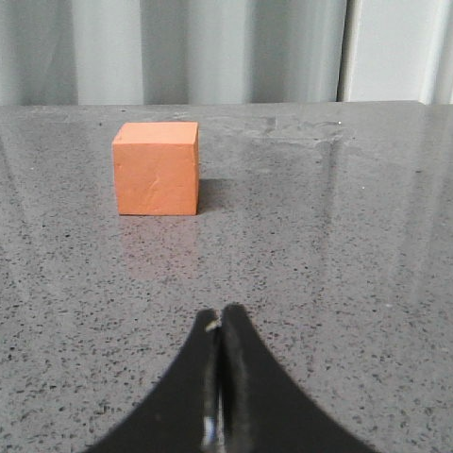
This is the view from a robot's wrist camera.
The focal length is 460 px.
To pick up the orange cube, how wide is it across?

About 2.5 in.

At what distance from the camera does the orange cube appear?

About 13.7 in.

